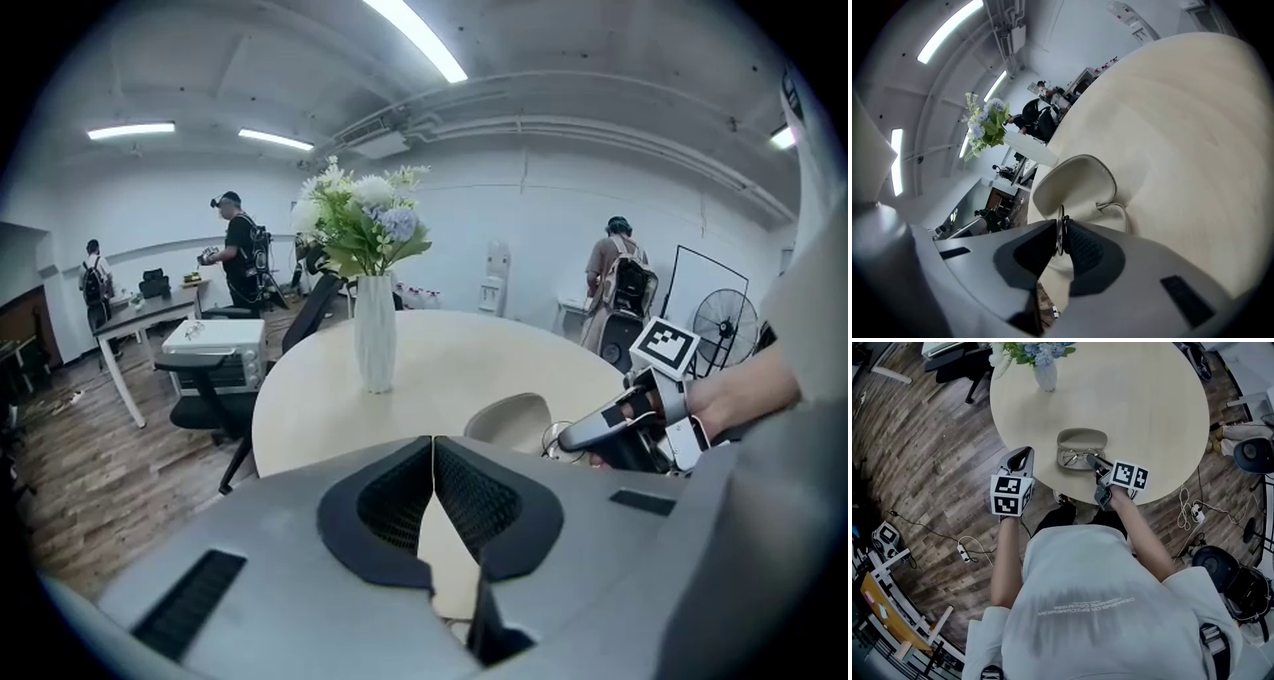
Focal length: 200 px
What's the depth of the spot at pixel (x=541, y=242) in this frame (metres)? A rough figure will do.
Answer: 2.1 m
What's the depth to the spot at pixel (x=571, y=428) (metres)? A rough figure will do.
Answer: 0.2 m
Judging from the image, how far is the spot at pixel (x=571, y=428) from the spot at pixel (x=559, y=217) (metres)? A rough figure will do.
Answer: 2.7 m
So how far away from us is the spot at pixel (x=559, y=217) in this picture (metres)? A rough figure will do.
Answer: 1.9 m
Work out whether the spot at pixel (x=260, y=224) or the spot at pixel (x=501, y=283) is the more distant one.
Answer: the spot at pixel (x=260, y=224)
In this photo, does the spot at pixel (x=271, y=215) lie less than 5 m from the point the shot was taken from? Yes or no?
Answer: yes
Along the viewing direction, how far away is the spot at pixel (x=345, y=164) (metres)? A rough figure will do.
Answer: 3.2 m
